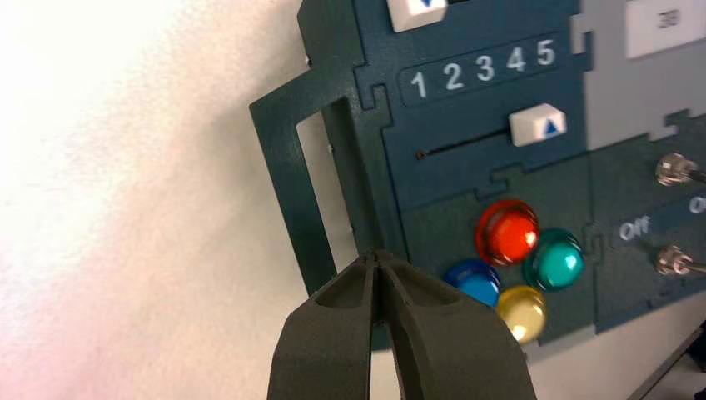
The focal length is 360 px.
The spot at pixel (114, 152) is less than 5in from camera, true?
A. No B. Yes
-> A
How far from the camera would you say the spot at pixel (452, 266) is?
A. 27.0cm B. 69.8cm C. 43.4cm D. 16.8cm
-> D
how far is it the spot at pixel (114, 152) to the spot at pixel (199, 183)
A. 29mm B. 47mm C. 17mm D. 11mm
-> B
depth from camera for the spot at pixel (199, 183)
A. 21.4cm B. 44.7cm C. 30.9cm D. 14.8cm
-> A
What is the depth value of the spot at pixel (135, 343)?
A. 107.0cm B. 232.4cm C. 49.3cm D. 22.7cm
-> D
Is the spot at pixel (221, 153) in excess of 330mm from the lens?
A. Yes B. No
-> B
